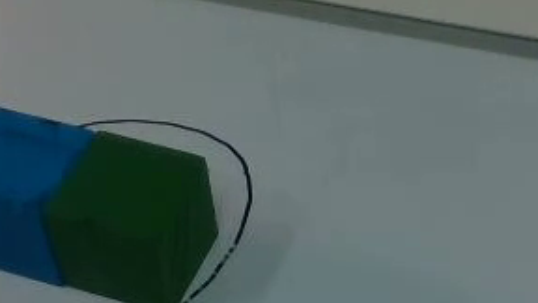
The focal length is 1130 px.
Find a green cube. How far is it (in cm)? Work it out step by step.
Pixel: (129, 217)
Endpoints: (52, 198), (212, 242)
Apparent size = √((212 - 52)² + (242 - 198)²) = 166 px
True size ≈ 7.0 cm
Depth = focal length · true size / apparent size = 1130 · 7.0 / 166 = 47.7 cm
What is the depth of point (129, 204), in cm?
44.1
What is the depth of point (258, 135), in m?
0.540
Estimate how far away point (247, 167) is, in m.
0.524
